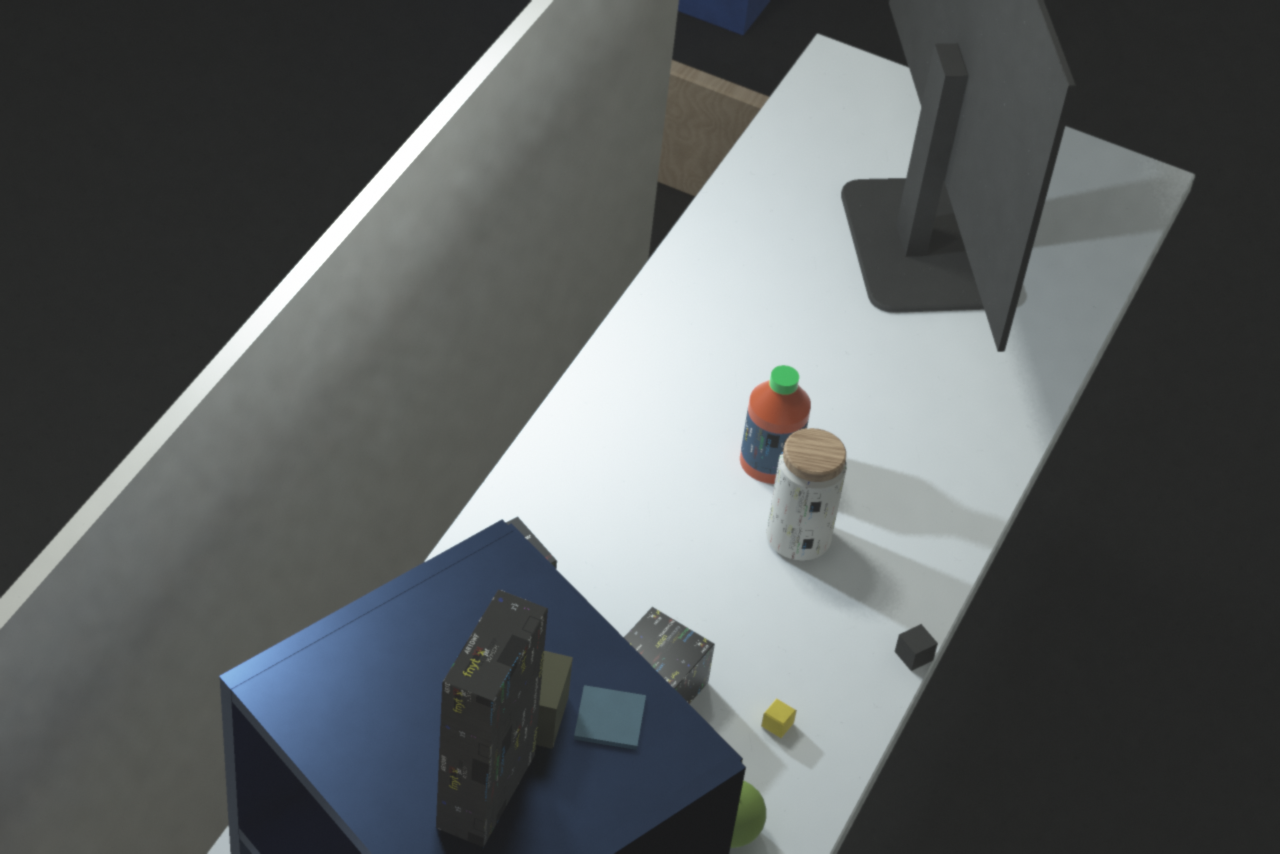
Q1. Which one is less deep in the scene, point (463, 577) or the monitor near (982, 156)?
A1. point (463, 577)

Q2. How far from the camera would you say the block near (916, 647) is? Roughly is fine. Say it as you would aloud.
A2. two hundred fifty-six centimetres

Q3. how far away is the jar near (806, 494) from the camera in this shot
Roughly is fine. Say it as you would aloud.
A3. two hundred fifty-eight centimetres

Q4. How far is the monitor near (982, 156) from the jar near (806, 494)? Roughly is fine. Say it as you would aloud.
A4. forty-four centimetres

